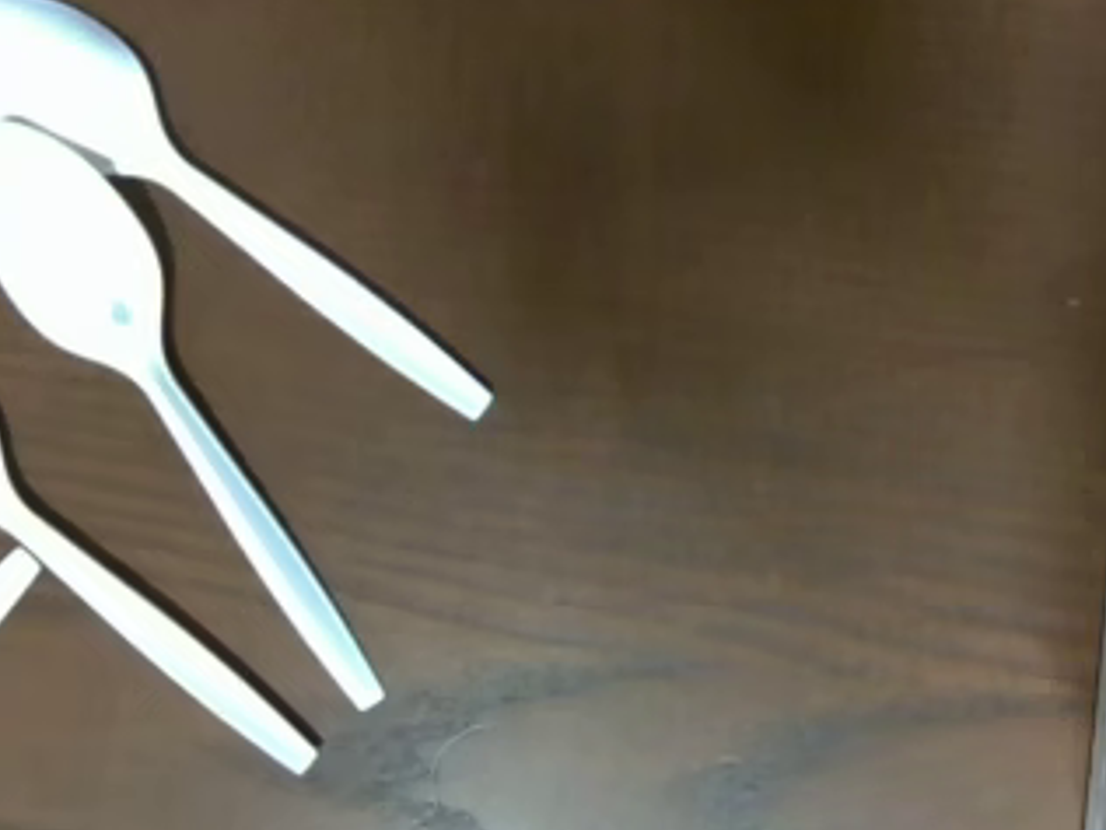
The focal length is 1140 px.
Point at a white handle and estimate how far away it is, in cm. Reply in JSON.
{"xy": [127, 611], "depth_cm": 29.1}
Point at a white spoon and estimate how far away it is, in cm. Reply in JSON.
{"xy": [71, 253], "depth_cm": 28.1}
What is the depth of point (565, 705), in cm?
29.1
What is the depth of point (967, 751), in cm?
28.8
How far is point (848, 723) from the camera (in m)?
0.29
